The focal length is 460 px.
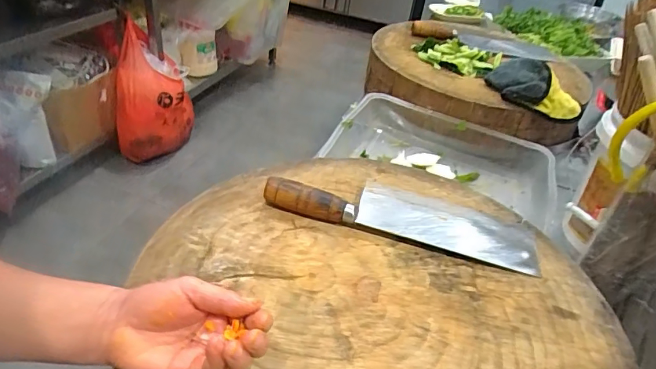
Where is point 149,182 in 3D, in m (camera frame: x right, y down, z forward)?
(-0.749, -0.008, 1.955)

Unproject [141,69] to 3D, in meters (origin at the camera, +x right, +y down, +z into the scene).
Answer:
(-0.724, -0.444, 1.802)

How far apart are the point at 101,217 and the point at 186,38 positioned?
901 millimetres

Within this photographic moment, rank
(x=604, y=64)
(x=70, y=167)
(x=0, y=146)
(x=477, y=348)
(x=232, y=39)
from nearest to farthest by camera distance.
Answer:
(x=477, y=348) → (x=604, y=64) → (x=0, y=146) → (x=70, y=167) → (x=232, y=39)

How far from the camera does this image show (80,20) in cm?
158.5

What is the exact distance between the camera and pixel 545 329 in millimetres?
435

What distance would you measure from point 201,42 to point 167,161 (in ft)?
1.927

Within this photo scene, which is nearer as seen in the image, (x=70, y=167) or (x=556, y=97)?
(x=556, y=97)

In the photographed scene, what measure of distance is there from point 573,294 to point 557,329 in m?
0.054

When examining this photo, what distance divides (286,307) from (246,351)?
0.109 metres

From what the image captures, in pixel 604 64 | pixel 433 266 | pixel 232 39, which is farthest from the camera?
pixel 232 39

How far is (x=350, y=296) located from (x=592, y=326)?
0.231 metres

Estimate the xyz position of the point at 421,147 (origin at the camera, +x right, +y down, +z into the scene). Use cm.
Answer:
(17.0, -6.8, 84.9)

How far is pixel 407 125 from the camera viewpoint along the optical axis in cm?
87.2

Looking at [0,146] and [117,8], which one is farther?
[117,8]

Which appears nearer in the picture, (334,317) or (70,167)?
(334,317)

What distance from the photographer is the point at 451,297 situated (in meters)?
0.457

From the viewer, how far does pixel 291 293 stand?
435mm

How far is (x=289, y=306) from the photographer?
0.423m

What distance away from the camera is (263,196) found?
0.526 meters

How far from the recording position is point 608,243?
481 millimetres

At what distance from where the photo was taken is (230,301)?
0.344 m

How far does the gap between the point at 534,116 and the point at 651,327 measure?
425 millimetres
